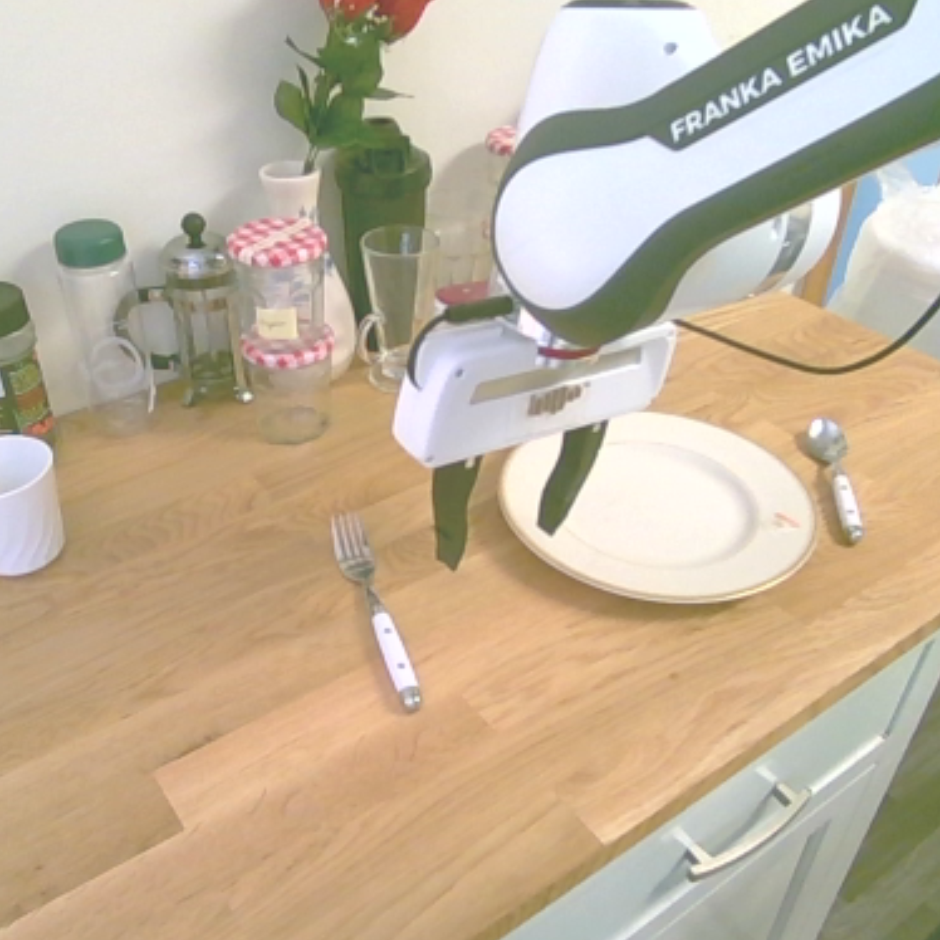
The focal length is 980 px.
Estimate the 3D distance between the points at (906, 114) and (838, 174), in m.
0.028
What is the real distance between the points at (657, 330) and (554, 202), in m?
0.229
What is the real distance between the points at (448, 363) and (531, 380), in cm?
7.1
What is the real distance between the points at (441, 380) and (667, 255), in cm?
18.5
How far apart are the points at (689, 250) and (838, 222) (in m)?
0.132
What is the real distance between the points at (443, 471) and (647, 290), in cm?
24.7
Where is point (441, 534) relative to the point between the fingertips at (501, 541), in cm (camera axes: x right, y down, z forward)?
-4.4, -0.7, -2.9
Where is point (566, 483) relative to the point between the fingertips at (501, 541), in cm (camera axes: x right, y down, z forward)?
4.4, -4.1, -1.2
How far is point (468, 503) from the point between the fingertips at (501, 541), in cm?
7.2
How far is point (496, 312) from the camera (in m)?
0.558
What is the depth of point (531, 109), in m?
0.512
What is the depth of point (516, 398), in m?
0.589
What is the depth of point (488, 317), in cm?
55.8
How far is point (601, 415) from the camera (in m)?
0.642
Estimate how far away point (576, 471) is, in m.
0.674
